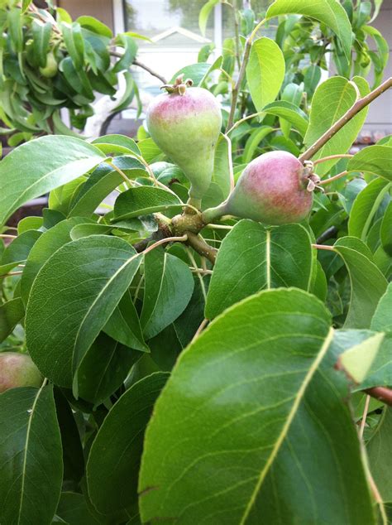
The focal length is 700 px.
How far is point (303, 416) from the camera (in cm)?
22.2
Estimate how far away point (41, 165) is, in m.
0.286
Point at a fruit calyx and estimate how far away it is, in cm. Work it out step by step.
Pixel: (178, 85)
Edge pixels: (161, 89), (193, 81)
Size in pixels = √((193 - 161)² + (89 - 81)²) = 33 px
Actual size ≈ 1.4 cm
Distance from the camera = focal length · actual size / size in pixels = 700 · 1.4 / 33 = 29.7 cm
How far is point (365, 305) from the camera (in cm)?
32.2
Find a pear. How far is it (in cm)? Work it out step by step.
Pixel: (188, 132)
Edge pixels: (178, 78), (199, 204)
Size in pixels = √((199 - 178)² + (204 - 78)²) = 128 px
Actual size ≈ 5.4 cm
Distance from the camera = focal length · actual size / size in pixels = 700 · 5.4 / 128 = 29.5 cm
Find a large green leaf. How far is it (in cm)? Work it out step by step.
Pixel: (235, 406)
Edge pixels: (170, 517), (299, 291)
Size in pixels = √((299 - 170)² + (517 - 291)²) = 260 px
Actual size ≈ 8.2 cm
Distance from the camera = focal length · actual size / size in pixels = 700 · 8.2 / 260 = 22.1 cm
